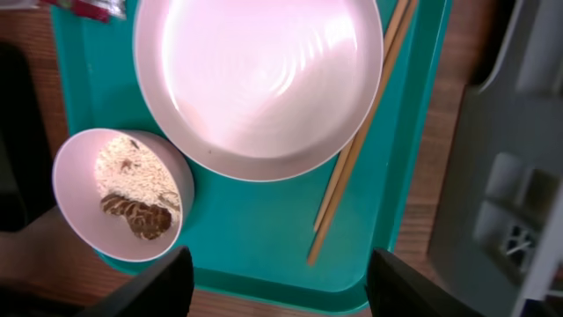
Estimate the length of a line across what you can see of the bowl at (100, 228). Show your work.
Physical size ≈ 12.0 cm
Edge pixels: (54, 191), (193, 199)
Size in the image = √((193 − 54)² + (199 − 191)²) = 139 px
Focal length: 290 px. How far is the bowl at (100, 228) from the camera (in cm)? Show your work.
Depth = focal length × physical size / size in the image = 290 × 12.0 / 139 = 25.0 cm
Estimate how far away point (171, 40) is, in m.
0.227
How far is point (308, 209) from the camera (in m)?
0.259
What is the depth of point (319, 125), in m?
0.229
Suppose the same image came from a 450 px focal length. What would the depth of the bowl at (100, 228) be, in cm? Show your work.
Depth = focal length × physical size / size in the image = 450 × 12.0 / 139 = 38.8 cm
